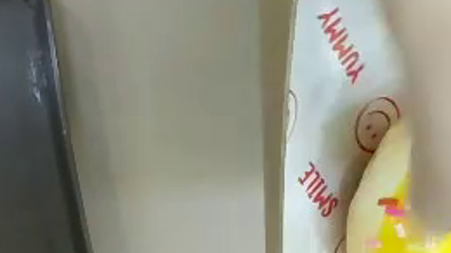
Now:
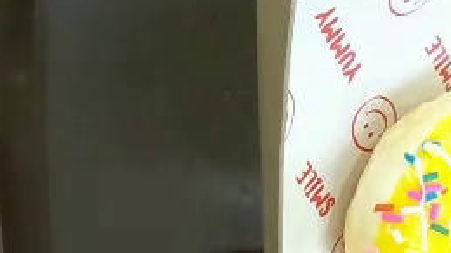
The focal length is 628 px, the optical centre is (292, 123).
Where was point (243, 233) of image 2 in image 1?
out of view
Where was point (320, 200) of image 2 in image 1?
moved
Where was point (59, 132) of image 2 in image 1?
out of view
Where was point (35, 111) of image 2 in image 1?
out of view
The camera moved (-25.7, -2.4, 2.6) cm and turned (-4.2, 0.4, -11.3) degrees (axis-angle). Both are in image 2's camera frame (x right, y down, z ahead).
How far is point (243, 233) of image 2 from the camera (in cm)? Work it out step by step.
Same point in image 1: out of view, so can't triangulate
Depth by eye ≈ 36.6 cm
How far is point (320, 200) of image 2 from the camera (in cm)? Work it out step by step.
Same point in image 1: it moved, so can't triangulate
Depth by eye ≈ 15.7 cm
